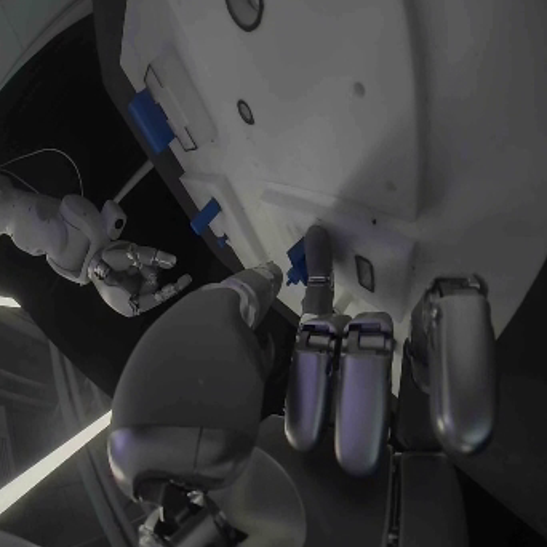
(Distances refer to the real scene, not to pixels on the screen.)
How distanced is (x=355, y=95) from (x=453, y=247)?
0.202ft

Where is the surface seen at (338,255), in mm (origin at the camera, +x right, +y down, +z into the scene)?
(40, -10, 133)

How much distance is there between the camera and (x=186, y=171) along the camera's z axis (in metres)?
0.31

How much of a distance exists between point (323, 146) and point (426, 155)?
0.138 ft

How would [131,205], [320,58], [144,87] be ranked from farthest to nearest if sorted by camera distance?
1. [131,205]
2. [144,87]
3. [320,58]

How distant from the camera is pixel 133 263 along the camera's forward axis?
0.32 m

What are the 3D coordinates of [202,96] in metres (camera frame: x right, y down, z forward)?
(-0.056, -0.112, 0.148)

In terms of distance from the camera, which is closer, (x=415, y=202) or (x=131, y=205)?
(x=415, y=202)

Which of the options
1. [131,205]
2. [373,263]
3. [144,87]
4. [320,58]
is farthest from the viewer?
[131,205]

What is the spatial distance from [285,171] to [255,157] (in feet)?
0.09

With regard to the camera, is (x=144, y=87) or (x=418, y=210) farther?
(x=144, y=87)

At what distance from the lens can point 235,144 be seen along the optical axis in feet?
0.53

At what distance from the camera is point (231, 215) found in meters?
0.24

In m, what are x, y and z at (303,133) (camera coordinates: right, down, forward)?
(0.013, -0.051, 0.091)

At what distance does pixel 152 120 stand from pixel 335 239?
0.731ft

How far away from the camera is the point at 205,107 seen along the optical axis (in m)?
0.15

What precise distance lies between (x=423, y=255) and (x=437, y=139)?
0.154 feet

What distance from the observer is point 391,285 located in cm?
10.7

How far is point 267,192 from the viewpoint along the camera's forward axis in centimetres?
16.9

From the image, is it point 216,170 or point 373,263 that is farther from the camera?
point 216,170

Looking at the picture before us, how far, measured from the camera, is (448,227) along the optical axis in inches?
2.74

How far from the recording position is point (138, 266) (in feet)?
1.07
